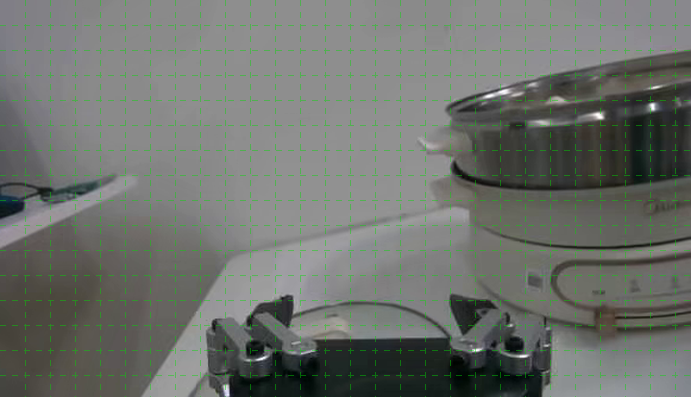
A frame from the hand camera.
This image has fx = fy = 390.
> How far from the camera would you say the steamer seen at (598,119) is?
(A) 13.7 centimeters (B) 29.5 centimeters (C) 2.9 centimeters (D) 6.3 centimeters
B
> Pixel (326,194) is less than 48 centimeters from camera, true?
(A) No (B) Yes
A
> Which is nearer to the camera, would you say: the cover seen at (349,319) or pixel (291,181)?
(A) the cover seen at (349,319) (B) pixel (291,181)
A
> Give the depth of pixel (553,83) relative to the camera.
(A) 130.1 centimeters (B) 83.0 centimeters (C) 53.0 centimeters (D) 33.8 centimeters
C
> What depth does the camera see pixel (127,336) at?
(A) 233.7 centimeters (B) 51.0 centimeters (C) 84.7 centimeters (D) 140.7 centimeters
C
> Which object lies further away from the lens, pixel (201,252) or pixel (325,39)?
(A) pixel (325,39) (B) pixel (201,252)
B
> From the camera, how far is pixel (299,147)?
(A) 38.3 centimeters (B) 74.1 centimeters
B
